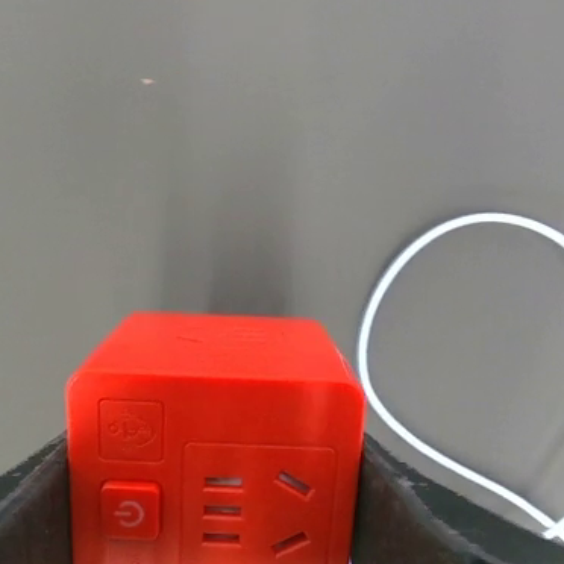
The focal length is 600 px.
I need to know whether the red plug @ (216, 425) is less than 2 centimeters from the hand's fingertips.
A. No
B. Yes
A. No
